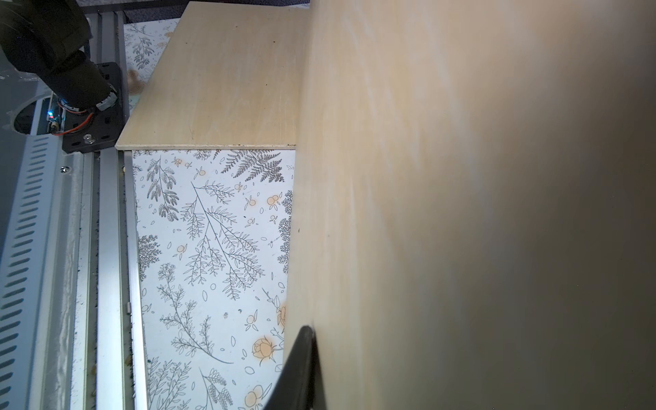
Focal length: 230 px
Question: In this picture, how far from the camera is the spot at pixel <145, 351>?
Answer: It's roughly 8.8 in from the lens.

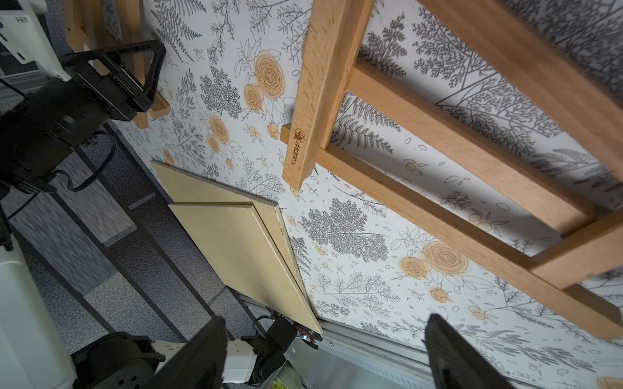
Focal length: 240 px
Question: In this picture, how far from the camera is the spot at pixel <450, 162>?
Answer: It's roughly 6.8 in from the lens.

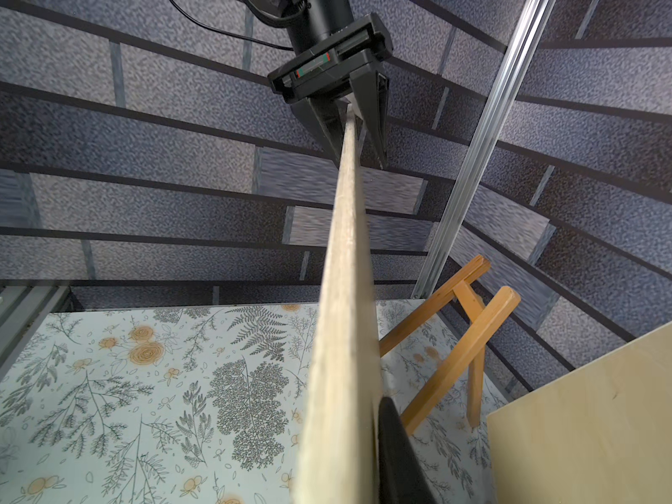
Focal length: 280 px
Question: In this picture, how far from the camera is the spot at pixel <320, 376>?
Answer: It's roughly 2.6 in from the lens.

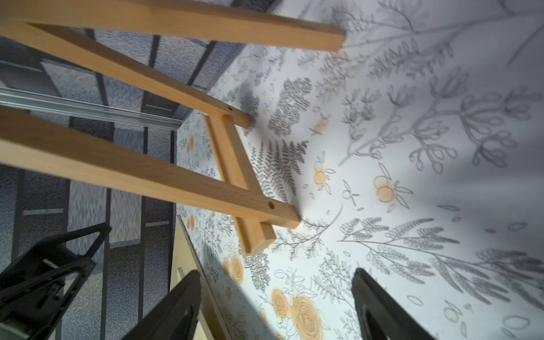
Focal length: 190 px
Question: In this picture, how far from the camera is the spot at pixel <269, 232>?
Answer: It's roughly 6.6 in from the lens.

